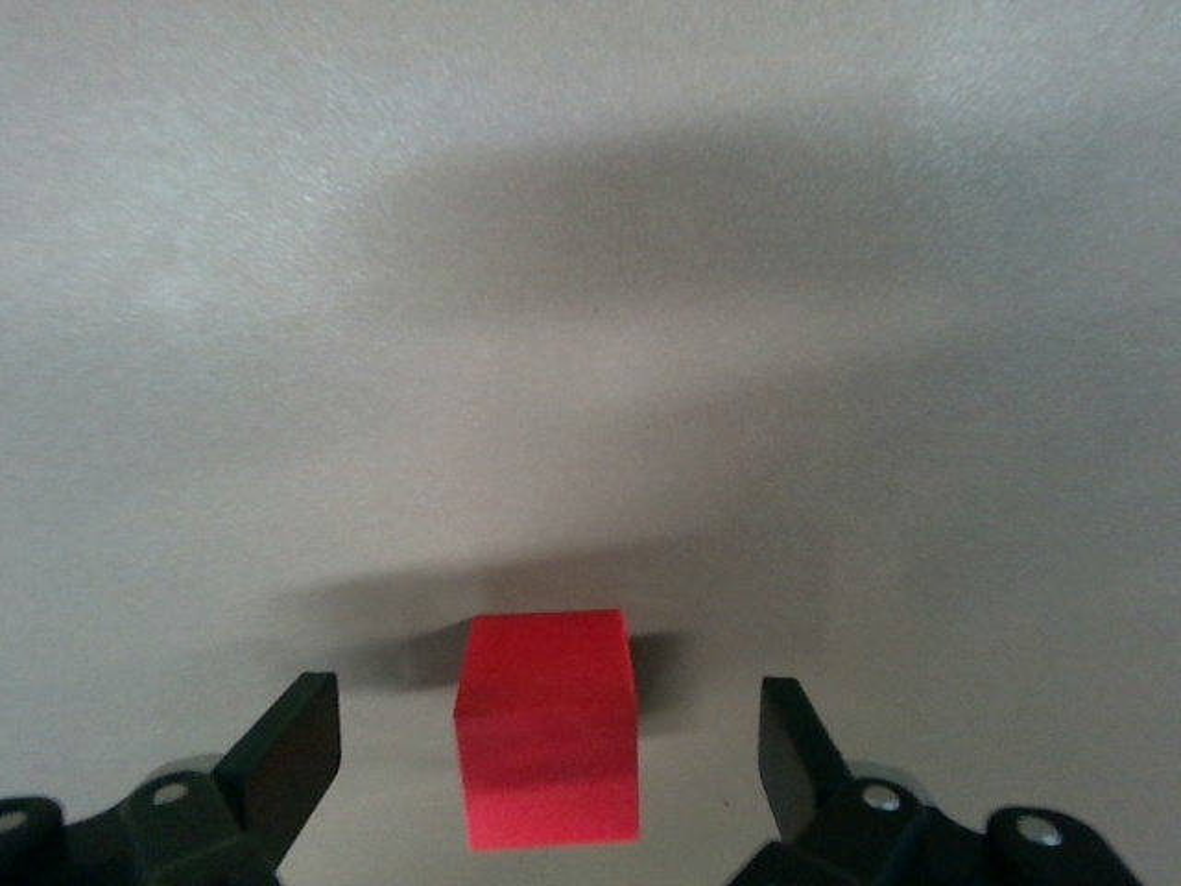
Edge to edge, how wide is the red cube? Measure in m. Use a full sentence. The estimated width of the red cube is 0.032m.
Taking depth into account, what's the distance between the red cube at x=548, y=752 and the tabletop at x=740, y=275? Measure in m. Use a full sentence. As the crow flies, the red cube to the tabletop is 0.094m.
